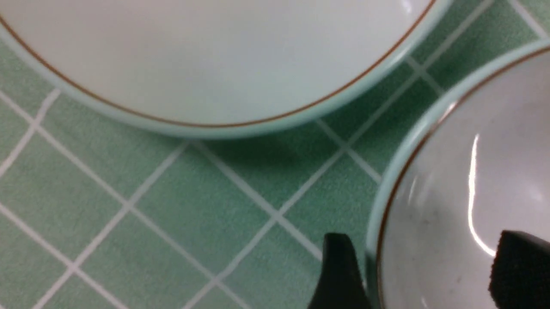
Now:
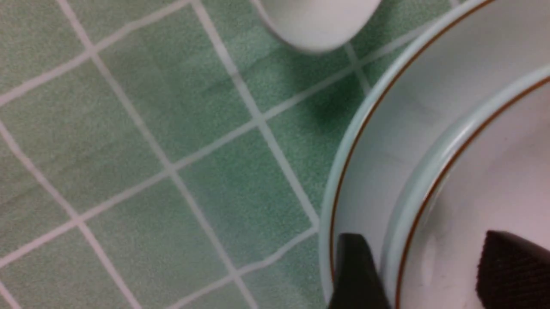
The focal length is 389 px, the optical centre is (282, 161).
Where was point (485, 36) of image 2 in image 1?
out of view
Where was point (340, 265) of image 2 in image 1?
on the gripper
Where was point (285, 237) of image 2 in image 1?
out of view
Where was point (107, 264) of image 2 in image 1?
out of view
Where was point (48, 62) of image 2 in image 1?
out of view
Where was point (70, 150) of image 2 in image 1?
out of view
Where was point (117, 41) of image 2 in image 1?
out of view
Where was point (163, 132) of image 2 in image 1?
out of view
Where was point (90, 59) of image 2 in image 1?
out of view
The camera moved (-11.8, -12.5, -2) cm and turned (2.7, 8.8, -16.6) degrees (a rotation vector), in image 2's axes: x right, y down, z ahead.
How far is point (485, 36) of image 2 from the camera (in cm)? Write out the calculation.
Same point in image 1: out of view, so can't triangulate
Depth by eye ≈ 12.9 cm
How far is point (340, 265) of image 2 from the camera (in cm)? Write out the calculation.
Same point in image 1: it moves with the camera, so can't triangulate
Depth by eye ≈ 9.6 cm
